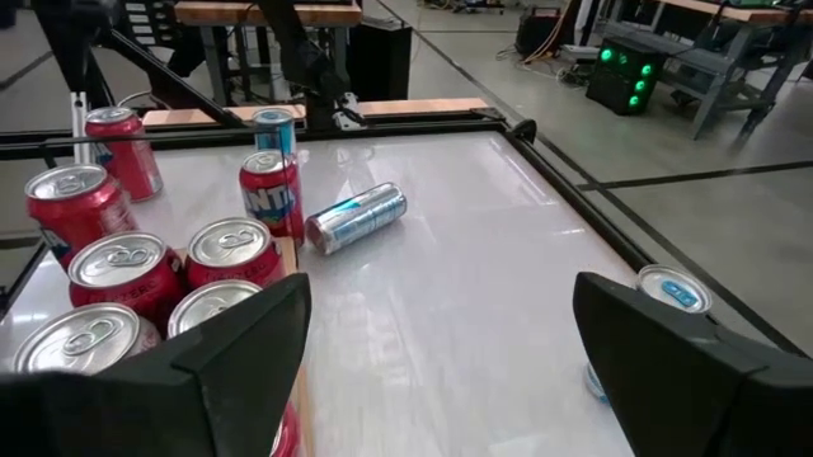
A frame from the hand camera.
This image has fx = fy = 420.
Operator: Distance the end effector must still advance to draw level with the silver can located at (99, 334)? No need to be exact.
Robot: 86 mm.
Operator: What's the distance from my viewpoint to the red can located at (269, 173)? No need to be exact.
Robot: 448 mm.
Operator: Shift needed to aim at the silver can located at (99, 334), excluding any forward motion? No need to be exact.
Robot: Left: 170 mm; down: 73 mm.
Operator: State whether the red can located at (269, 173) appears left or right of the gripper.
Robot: Left.
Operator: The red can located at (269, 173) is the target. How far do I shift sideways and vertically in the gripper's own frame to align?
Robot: Left: 155 mm; down: 46 mm.
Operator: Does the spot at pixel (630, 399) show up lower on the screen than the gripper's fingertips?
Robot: Yes.
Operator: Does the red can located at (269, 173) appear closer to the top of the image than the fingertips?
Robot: Yes.
